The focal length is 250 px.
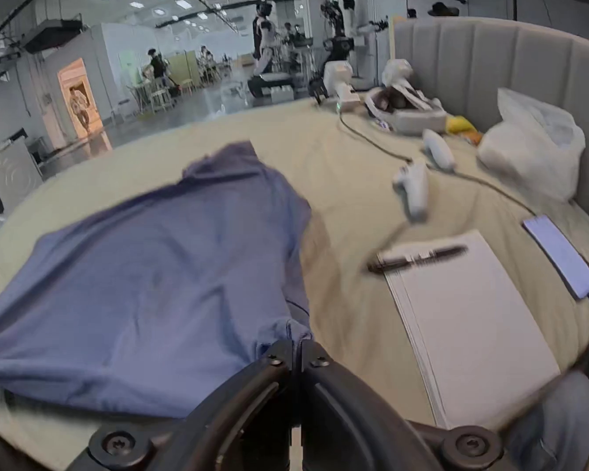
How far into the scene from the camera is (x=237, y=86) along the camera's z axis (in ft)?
15.34

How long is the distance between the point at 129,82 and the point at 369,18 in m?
6.00

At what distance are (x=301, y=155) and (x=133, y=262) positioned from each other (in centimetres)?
39.3

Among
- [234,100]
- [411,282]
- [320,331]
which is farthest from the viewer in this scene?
[234,100]

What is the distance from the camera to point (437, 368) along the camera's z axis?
0.18 m

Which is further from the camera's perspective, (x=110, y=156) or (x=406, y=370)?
(x=110, y=156)

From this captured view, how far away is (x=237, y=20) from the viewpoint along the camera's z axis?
469.7 cm

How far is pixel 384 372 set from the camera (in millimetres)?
186

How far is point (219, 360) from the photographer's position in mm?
187

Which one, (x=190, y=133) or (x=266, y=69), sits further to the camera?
(x=266, y=69)

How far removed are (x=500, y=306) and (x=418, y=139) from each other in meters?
0.47

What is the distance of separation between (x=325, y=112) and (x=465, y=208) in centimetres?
60.6

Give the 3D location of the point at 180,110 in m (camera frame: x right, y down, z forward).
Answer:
(-2.170, -2.375, 4.058)

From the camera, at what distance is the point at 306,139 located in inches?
23.62

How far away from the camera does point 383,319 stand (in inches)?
8.90

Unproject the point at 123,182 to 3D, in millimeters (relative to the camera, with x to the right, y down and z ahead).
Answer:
(-462, -142, 567)

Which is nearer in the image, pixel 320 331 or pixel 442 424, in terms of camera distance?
pixel 442 424

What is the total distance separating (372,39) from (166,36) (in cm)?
537.6

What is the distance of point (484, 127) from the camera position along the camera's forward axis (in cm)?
53.5

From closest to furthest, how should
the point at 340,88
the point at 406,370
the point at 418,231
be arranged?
the point at 406,370
the point at 418,231
the point at 340,88

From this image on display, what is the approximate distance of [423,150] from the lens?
495 mm

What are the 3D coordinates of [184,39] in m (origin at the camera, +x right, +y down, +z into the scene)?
(-2.880, -5.062, 4.745)

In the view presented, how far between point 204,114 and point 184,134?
3.15m
